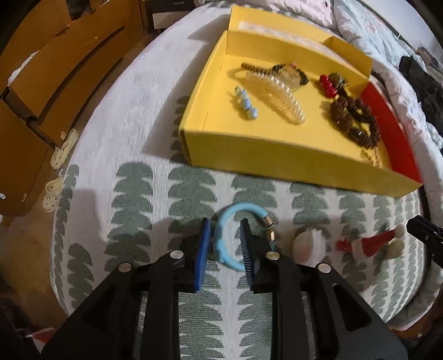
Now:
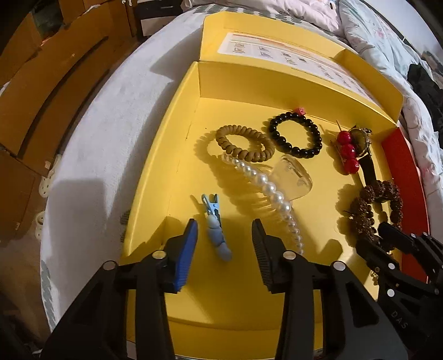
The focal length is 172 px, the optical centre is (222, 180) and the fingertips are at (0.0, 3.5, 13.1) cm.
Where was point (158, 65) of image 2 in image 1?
[193, 35]
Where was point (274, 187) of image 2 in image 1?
[282, 84]
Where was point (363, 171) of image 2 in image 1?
[339, 95]
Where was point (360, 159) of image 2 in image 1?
[337, 90]
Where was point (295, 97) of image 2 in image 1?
[290, 57]
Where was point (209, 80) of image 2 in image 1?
[233, 44]
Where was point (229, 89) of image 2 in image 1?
[245, 50]
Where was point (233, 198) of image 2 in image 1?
[254, 94]
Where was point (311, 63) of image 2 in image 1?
[302, 40]
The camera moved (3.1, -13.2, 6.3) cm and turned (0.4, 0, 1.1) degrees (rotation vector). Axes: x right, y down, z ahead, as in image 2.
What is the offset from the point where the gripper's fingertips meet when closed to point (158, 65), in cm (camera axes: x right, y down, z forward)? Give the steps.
Match in image 1: (193, 35)
Lens distortion: too large to triangulate
Estimated depth ~ 21.1 cm
Right of the camera ~ -10.0 cm
Down from the camera ~ -18.0 cm
From the fingertips = (right, down, depth) - fingertips = (-10.0, -18.0, 21.1) - (0.0, 3.5, 13.1) = (-10.0, -21.5, 8.0) cm
Would closing now pinch that exact spot? no
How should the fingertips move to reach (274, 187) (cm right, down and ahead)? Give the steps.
Match in image 1: (282, 84)
Lens distortion: too large to triangulate
Estimated depth ~ 12.3 cm
Right of the camera ~ 3.9 cm
Down from the camera ~ 0.5 cm
From the fingertips = (right, down, depth) - fingertips = (3.9, 0.5, 12.3) - (0.0, 3.5, 13.1) = (3.9, -3.0, -0.8) cm
Would closing now pinch that exact spot? no
